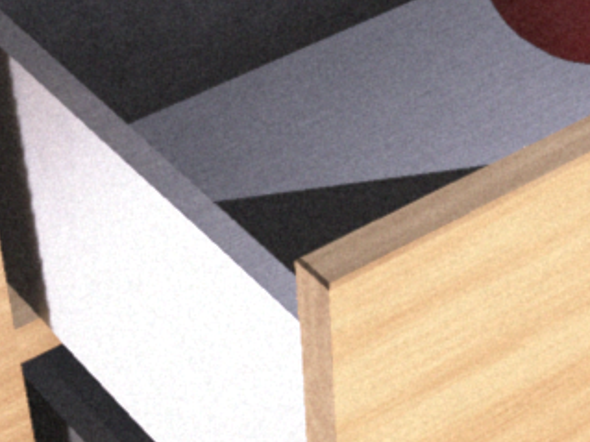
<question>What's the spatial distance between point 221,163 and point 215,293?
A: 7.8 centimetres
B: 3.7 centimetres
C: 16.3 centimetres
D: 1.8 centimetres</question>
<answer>C</answer>
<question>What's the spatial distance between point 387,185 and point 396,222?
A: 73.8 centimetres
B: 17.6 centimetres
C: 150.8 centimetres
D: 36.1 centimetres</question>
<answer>B</answer>
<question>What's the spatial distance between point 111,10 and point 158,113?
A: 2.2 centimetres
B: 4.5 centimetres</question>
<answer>B</answer>
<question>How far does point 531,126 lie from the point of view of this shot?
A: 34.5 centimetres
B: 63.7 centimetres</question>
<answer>B</answer>
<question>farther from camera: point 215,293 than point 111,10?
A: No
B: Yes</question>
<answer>A</answer>
